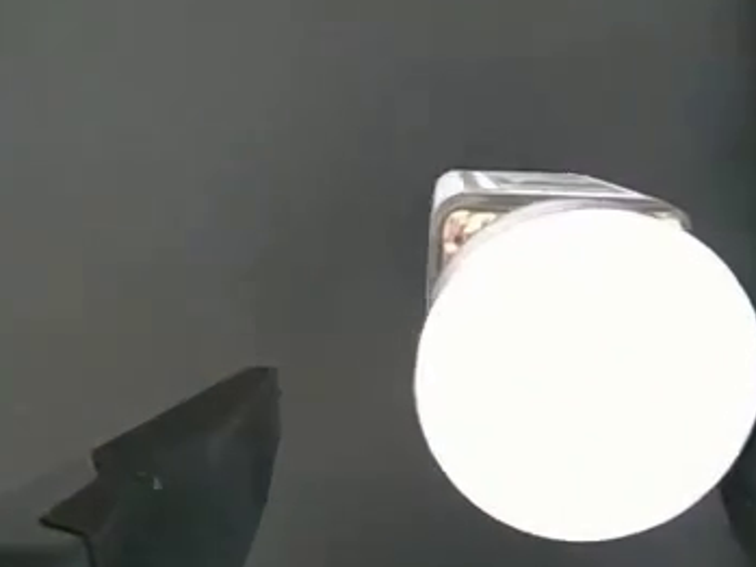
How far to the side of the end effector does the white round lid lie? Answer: Right by 0.8 cm.
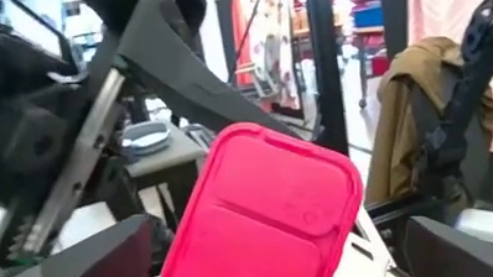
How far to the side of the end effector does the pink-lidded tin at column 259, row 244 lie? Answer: Left by 0.6 cm.
